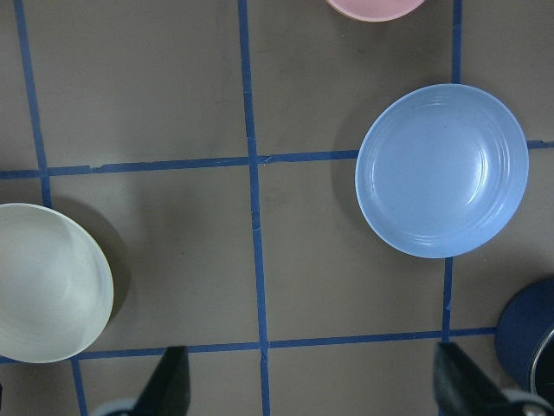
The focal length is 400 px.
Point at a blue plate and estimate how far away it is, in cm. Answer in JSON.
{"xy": [443, 162], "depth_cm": 47.8}
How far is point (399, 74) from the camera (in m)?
0.461
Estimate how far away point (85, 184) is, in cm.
47.9
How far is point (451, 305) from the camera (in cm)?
52.0
